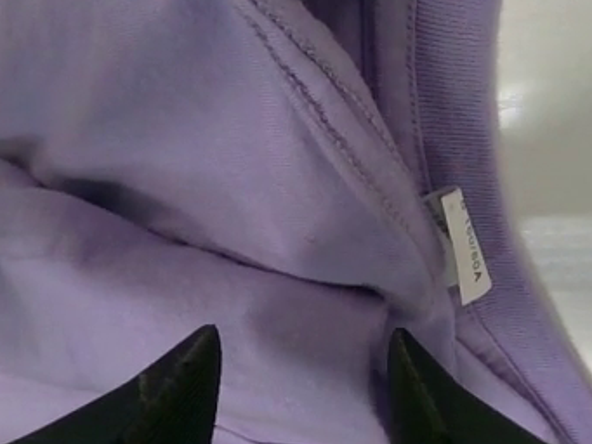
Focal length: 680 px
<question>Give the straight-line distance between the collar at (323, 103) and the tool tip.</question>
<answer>approx. 2.0 inches</answer>
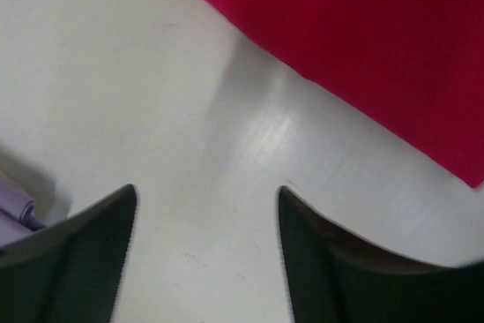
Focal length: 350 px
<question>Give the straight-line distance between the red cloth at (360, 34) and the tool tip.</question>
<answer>approx. 4.2 inches</answer>
